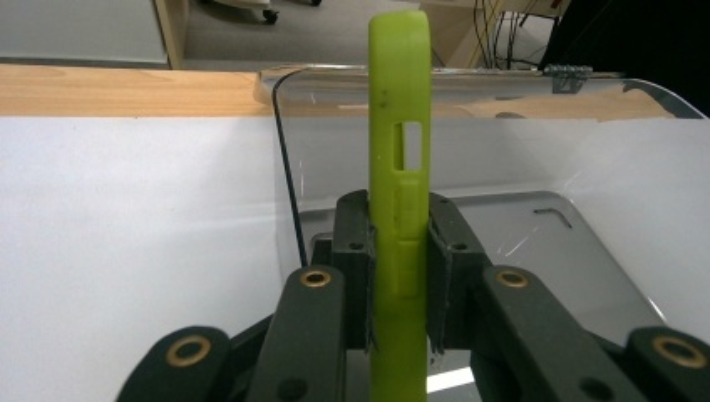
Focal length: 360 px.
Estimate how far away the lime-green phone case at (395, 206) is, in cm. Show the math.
Physical span ≈ 1.5 cm
Edges: (369, 206), (427, 206)
Span in pixels = 427 - 369 = 58 px
Depth = focal length × physical span / span in pixels = 360 × 1.5 / 58 = 9.3 cm
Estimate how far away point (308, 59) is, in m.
1.569
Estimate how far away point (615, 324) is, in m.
0.216
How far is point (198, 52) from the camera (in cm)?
146.5
